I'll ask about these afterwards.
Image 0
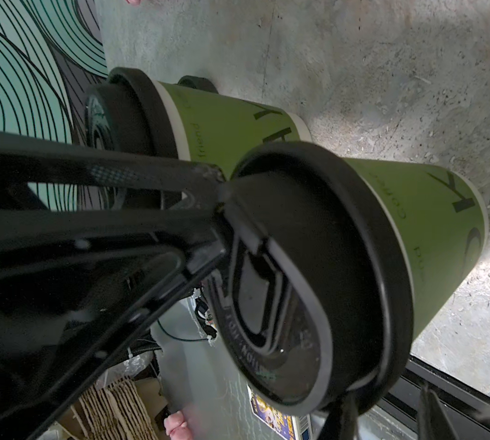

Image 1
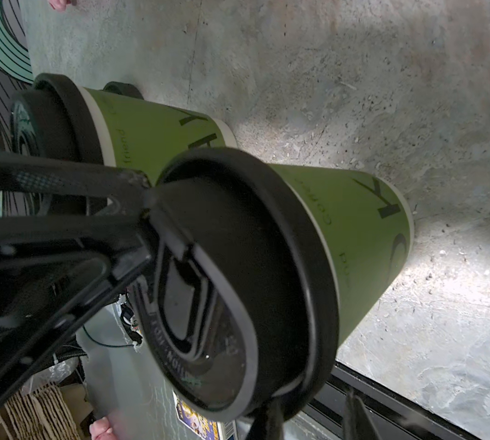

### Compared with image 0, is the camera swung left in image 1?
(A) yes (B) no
(B)

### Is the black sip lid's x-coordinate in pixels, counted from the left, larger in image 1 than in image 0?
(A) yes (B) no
(B)

